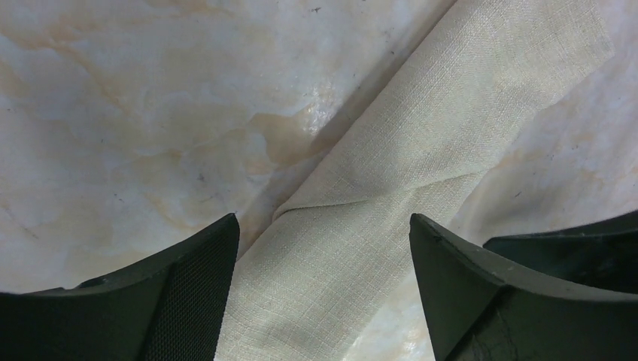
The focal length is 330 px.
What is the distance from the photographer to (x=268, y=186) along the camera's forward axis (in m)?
0.162

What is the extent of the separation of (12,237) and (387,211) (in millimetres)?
160

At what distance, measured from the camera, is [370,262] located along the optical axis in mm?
174

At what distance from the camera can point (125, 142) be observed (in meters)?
0.130

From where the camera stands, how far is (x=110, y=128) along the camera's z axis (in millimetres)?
126

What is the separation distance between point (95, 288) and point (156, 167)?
0.265ft

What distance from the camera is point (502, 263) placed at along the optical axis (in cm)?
9.0

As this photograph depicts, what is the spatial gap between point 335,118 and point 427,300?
93 mm

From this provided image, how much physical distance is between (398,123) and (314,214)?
0.059 metres

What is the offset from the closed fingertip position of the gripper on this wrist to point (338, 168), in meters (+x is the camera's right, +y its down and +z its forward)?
(0.007, -0.025, 0.007)

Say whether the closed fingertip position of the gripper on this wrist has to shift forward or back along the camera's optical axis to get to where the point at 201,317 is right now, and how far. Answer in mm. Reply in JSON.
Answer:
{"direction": "back", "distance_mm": 46}

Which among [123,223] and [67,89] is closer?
[67,89]

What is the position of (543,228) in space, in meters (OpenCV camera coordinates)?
(0.192, 0.042, 0.282)

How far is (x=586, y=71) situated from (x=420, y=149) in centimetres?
11.5

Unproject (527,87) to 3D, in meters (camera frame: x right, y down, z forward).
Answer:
(0.113, -0.052, 0.179)

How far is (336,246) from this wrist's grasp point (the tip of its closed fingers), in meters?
0.022

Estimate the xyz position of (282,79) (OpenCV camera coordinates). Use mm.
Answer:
(-19, -45, 145)

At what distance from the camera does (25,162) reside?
11.9 centimetres

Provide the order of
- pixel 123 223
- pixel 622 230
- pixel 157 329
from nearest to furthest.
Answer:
pixel 157 329, pixel 123 223, pixel 622 230

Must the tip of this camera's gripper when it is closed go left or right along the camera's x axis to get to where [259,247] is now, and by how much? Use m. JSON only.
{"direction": "left", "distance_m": 0.032}

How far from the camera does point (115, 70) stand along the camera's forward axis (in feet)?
0.392

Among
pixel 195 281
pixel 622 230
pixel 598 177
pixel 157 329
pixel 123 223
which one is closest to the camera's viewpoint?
pixel 157 329

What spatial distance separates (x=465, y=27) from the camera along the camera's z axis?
0.158 meters

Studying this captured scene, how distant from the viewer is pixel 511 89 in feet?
0.575

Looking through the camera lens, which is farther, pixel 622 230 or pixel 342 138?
pixel 622 230

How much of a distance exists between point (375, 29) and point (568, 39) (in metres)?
0.109

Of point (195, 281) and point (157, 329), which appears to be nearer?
point (157, 329)
